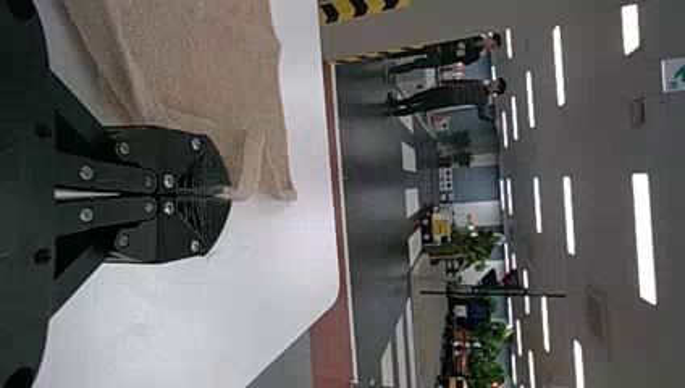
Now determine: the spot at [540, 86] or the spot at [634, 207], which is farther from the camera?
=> the spot at [540, 86]
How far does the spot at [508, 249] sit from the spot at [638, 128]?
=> 27.5 ft
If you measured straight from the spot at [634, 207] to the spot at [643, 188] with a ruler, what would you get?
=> 1.1 ft
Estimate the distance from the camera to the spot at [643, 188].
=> 10.8 ft
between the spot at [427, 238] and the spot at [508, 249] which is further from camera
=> the spot at [508, 249]
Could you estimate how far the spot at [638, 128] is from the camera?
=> 11.0 ft
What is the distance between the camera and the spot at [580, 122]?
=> 16.1 ft
